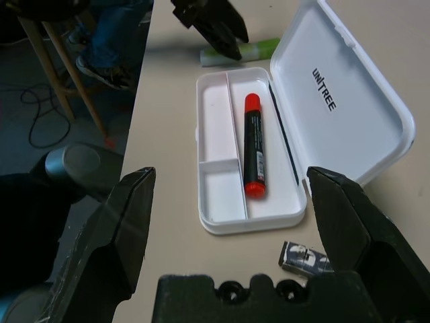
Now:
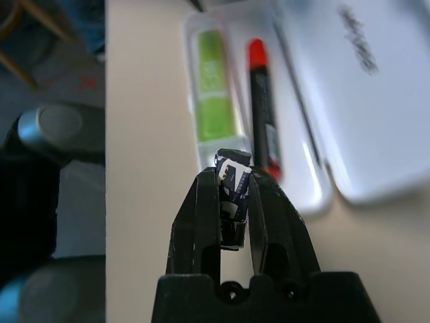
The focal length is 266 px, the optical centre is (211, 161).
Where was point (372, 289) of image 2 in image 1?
hidden
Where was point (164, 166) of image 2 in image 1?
[170, 181]
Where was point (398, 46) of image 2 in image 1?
[348, 90]
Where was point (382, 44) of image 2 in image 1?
[339, 90]
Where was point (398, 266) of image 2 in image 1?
hidden
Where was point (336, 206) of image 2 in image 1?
[312, 217]
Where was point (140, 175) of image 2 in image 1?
hidden
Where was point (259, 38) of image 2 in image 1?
[255, 93]
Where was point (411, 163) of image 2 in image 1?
[361, 168]
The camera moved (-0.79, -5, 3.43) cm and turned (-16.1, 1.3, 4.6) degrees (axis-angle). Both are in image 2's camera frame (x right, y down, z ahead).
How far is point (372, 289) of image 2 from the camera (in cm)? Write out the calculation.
Same point in image 1: hidden, so can't triangulate
Depth by eye: about 15.2 cm
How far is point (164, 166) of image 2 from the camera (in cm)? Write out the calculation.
Same point in image 1: (170, 181)
Lens distortion: small
Corrected for the turn = (170, 181) rotated by (16.1, -1.3, -4.6) degrees = (162, 109)
Shift in y = 109 - 166 = -57 px
Pixels from centre = 109 - 161 = -52 px
Depth = (focal length * move down - pixels from centre * move ahead) / shift = (266 * (-5) - (-52) * 3.43) / (-57) = (-1330 - (-178.36)) / (-57) = -1151.64 / (-57) = 20.2 cm
